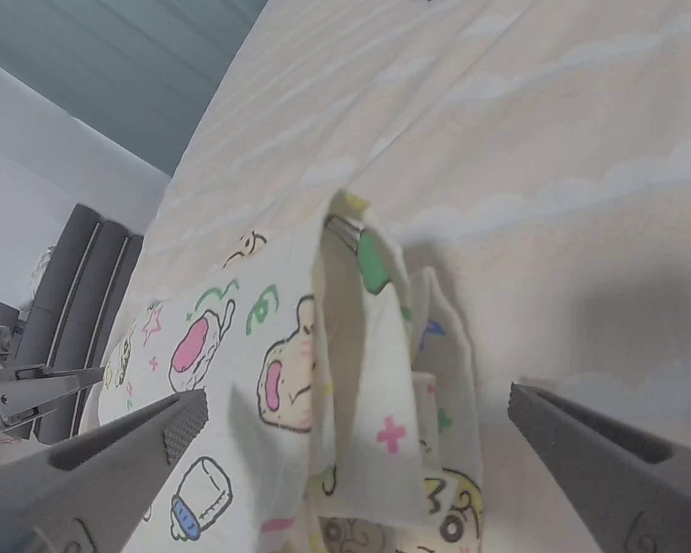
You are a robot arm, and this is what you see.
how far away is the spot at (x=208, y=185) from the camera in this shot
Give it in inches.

14.9 inches from the camera.

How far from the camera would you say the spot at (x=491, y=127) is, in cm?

It's about 14.1 centimetres away.

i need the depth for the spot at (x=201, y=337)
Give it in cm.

Estimated at 13.1 centimetres.

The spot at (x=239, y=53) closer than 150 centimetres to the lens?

Yes

